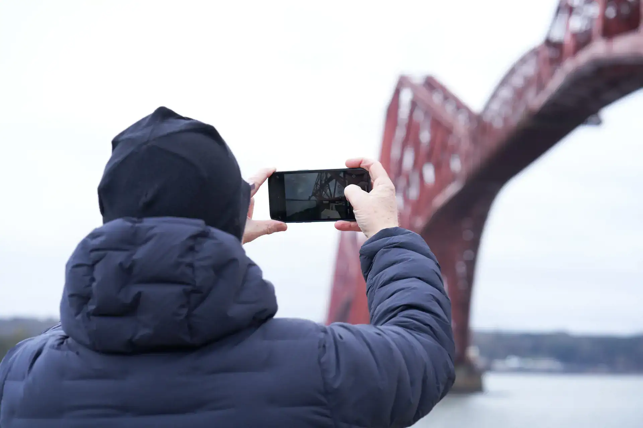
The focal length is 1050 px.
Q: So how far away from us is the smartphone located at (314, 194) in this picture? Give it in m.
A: 1.451 meters.
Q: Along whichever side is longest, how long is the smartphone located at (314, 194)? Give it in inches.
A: 5.5 inches.
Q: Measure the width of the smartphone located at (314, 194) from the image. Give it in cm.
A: 7.0 centimeters.
